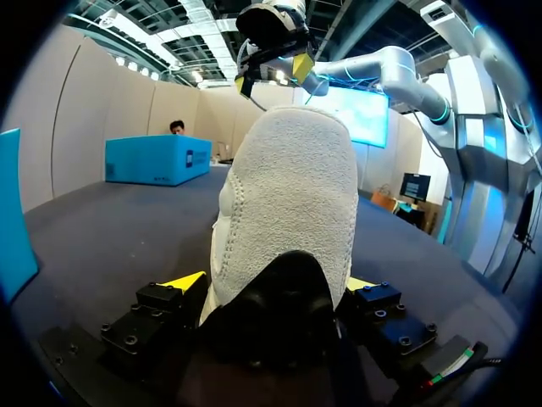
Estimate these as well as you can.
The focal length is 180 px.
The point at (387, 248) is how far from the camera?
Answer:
23.1 centimeters.
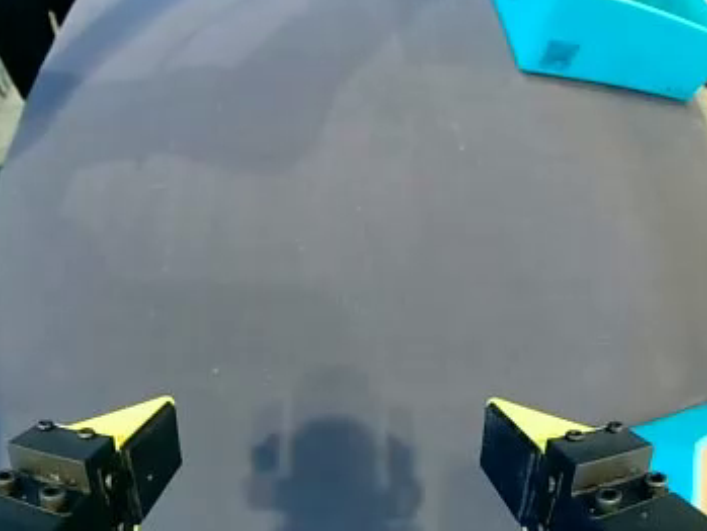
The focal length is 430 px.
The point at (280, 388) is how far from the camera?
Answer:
33.5 centimeters.
